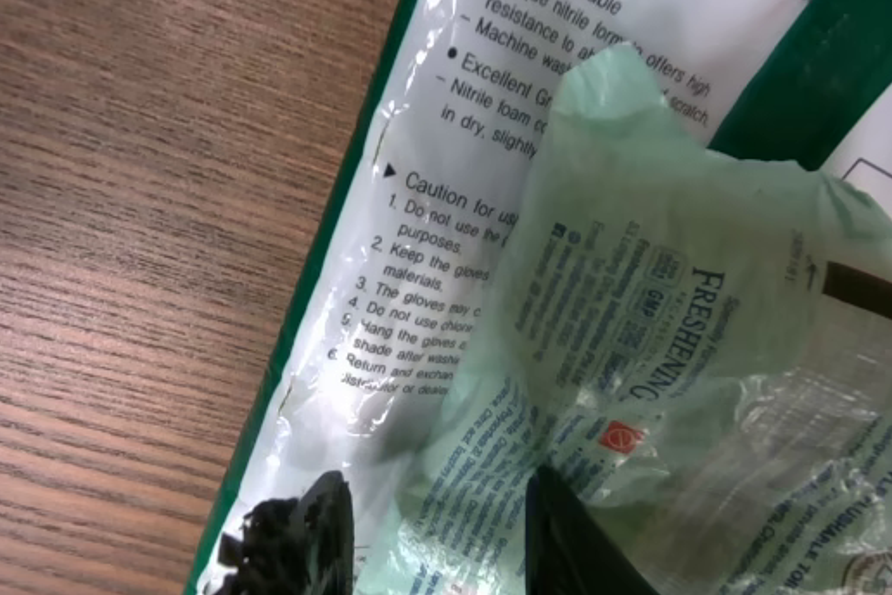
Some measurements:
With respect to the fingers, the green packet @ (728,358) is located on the right.
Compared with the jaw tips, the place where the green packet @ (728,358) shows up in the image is higher.
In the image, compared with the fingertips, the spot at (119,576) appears lower.
